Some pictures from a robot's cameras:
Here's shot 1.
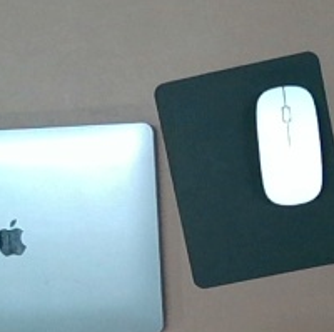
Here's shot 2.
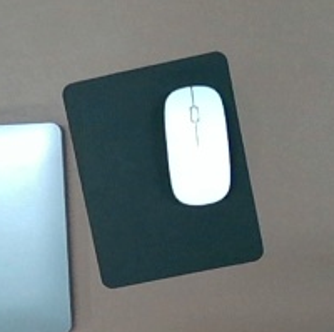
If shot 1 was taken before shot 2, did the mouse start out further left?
no
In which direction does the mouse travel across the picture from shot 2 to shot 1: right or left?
right
